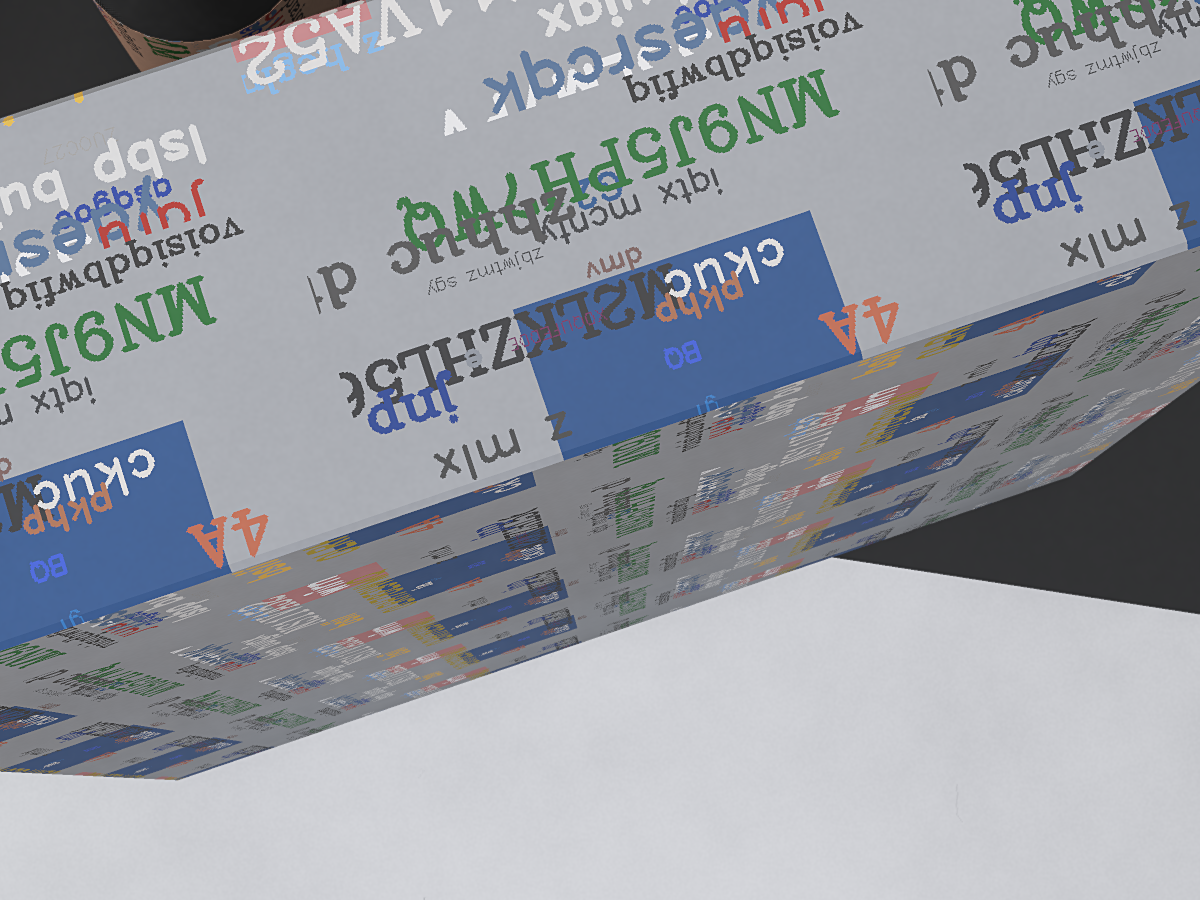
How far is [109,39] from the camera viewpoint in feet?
1.758

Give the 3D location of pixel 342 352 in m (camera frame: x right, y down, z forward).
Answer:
(-0.028, -0.010, 0.249)

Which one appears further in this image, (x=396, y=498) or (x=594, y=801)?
(x=594, y=801)

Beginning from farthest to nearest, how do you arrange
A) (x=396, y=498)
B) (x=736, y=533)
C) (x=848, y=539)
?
1. (x=848, y=539)
2. (x=736, y=533)
3. (x=396, y=498)

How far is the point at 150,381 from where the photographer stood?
248 millimetres

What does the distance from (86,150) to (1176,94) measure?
119mm

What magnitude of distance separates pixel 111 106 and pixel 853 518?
0.215 metres

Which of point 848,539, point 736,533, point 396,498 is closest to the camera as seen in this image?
point 396,498

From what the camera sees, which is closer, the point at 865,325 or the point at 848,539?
the point at 865,325

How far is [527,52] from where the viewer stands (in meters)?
0.253

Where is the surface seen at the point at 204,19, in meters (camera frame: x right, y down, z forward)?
(-0.078, -0.085, 0.458)

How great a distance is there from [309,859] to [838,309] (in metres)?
0.294

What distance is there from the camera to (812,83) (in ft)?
0.829

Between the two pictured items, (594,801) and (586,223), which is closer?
(586,223)

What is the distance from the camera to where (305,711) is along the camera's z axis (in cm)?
44.6

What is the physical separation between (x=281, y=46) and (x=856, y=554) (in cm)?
28.6

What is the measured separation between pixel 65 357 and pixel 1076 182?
111 mm

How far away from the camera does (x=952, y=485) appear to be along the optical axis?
1.438 ft

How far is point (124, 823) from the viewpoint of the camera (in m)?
0.510

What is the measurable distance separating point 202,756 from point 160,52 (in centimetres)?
14.5

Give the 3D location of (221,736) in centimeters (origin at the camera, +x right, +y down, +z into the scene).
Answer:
(-7.2, 5.4, 43.8)

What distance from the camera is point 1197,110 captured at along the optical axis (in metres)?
0.252

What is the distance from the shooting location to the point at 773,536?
0.417 metres
